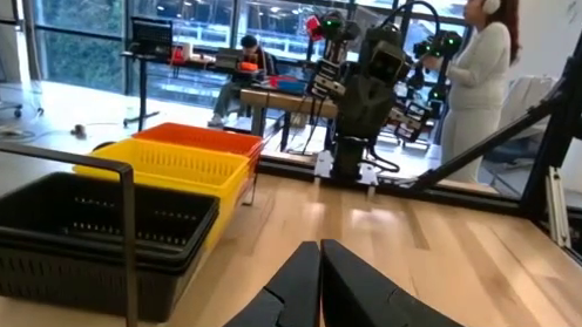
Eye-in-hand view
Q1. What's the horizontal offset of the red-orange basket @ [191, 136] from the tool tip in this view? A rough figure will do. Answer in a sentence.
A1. It's 133 millimeters left.

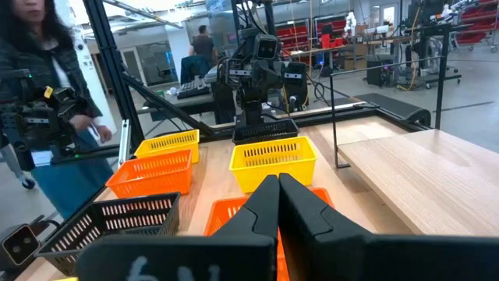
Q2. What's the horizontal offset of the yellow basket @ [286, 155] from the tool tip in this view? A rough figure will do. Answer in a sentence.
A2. It's 60 millimeters right.

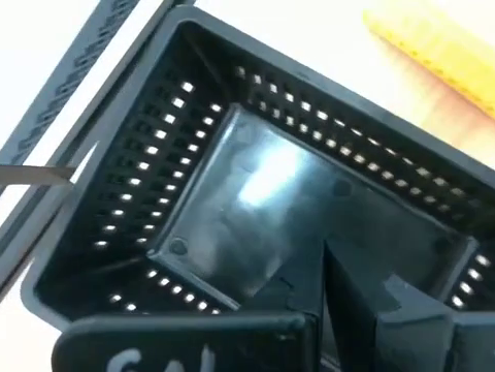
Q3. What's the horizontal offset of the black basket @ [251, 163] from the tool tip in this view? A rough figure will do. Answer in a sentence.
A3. It's 35 millimeters left.

